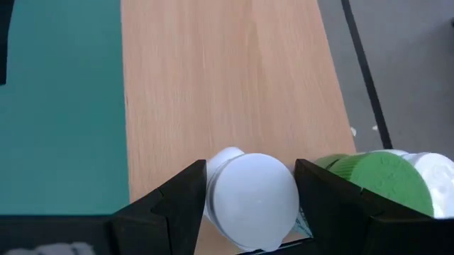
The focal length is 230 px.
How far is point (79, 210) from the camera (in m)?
0.16
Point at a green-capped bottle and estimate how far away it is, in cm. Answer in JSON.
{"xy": [380, 180], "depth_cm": 9.7}
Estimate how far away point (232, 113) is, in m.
0.19
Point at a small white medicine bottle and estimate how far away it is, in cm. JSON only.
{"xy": [252, 198], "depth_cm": 9.3}
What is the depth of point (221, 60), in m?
0.20
